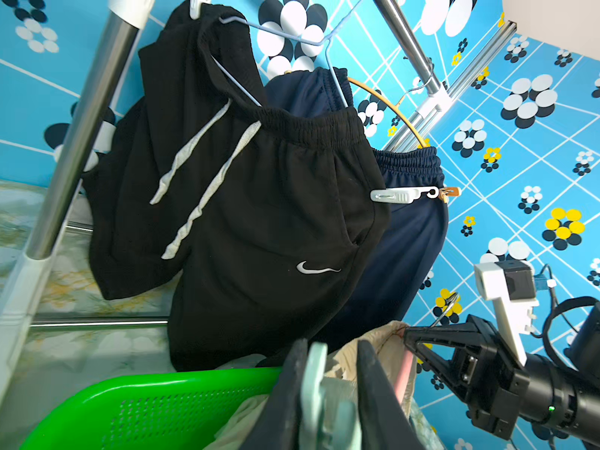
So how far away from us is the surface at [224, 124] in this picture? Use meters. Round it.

It's roughly 0.34m from the lens.

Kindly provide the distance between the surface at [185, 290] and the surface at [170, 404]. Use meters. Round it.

Close to 0.14m.

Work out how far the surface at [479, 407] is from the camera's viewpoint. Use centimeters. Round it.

Close to 23cm.

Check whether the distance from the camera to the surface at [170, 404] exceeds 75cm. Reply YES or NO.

NO

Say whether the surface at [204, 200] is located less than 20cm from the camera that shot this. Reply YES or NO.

NO

